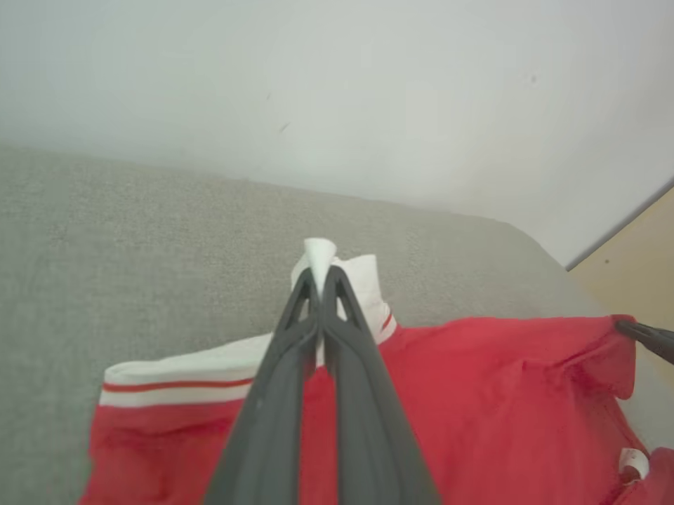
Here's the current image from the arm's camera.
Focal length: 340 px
Input: Estimate the distance between the camera and the point at column 49, row 190. (Unit: inches)
Output: 9.1
Input: What's the depth of the point at column 241, row 30 in this frame, in inches?
Output: 14.5
Input: Let me know the depth of the point at column 104, row 401. (Unit: inches)
Output: 5.9
Input: The point at column 479, row 432 or the point at column 43, row 348, which one's closer?
Output: point at column 43, row 348
